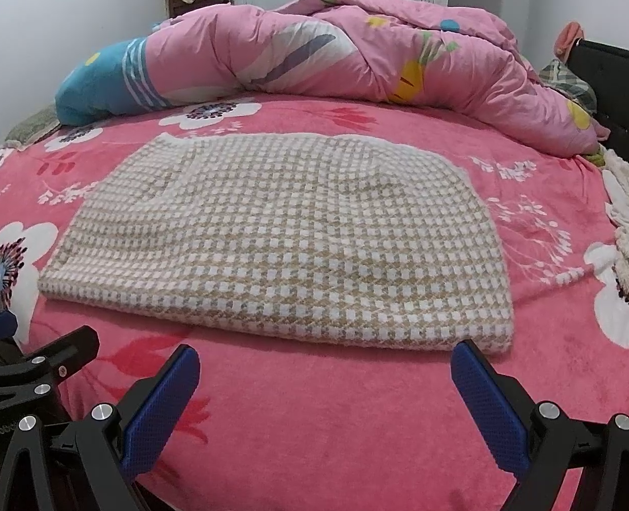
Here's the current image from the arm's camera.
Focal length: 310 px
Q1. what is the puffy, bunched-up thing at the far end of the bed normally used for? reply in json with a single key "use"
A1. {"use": "keeping warm while sleeping"}

Q2. What is the range offset of the point at (x=545, y=378) behind the point at (x=337, y=482)? [inches]
A2. 1.5 in behind.

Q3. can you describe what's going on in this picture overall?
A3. a robot with black grippers is reaching toward a bed covered in a pink floral spread. a beige and white checked cloth lies folded in the middle, and a pink and blue comforter is bunched up at the back. the walls behind are pale, and there's a dark headboard or padded panel off to the right.

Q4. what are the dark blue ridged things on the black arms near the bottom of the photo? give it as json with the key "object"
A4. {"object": "gripper finger pads"}

Q5. How much farther away does the point at (x=561, y=76) sit than the plush pink blanket at (x=352, y=432)? [inches]
A5. Depth difference is 24.9 in.

